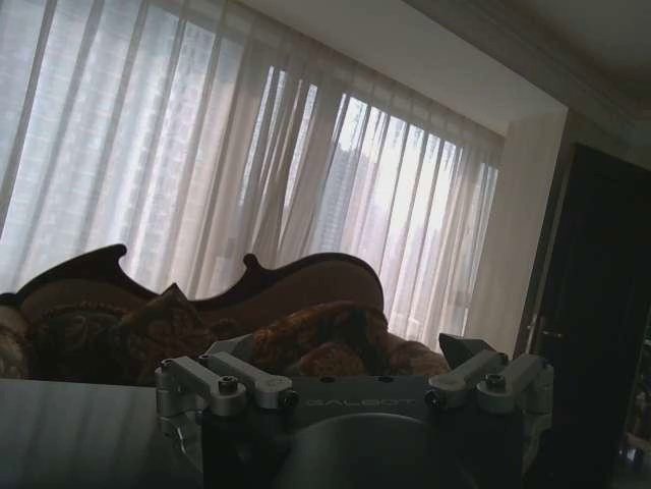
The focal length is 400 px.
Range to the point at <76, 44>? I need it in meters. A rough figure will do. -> Depth: 2.0 metres.
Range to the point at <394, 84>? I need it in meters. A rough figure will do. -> Depth: 2.9 metres.
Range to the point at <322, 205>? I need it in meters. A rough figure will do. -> Depth: 2.7 metres.
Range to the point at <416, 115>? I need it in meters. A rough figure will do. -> Depth: 3.0 metres.
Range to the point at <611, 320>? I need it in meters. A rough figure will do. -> Depth: 2.4 metres.
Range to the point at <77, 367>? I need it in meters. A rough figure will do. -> Depth: 1.3 metres.
